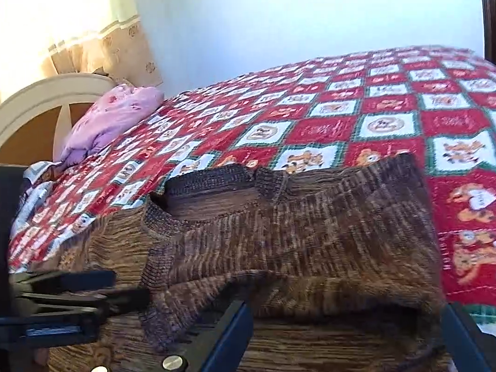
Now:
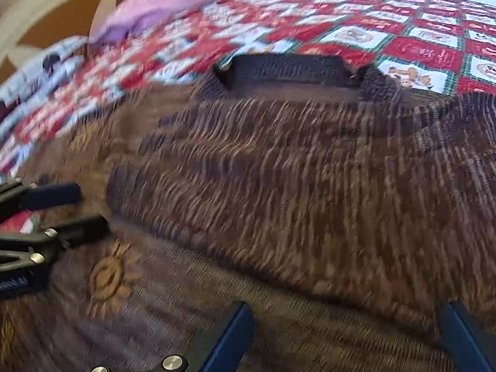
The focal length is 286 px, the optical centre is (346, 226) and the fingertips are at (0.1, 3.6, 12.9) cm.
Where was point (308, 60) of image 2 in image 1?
[221, 171]
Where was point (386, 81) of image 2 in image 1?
[273, 176]
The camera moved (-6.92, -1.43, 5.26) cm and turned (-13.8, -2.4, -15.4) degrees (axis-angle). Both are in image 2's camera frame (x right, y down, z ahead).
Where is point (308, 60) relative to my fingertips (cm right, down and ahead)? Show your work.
Same point in image 1: (221, 171)
Lens distortion: too large to triangulate
Estimated depth ≈ 23.8 cm
Right of the camera ≈ -3.6 cm
Down from the camera ≈ -15.9 cm
From the fingertips = (right, down, depth) − fingertips = (-3.6, -15.9, 23.8) − (0.1, 3.6, 12.9) = (-3.7, -19.5, 10.9) cm
Is that point where the fingertips would close? no
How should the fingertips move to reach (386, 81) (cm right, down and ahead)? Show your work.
Same point in image 1: (273, 176)
Lens distortion: too large to triangulate
Estimated depth ≈ 20.8 cm
Right of the camera ≈ 3.2 cm
Down from the camera ≈ -11.6 cm
From the fingertips = (right, down, depth) − fingertips = (3.2, -11.6, 20.8) − (0.1, 3.6, 12.9) = (3.1, -15.2, 7.9) cm
Is that point where the fingertips would close? no
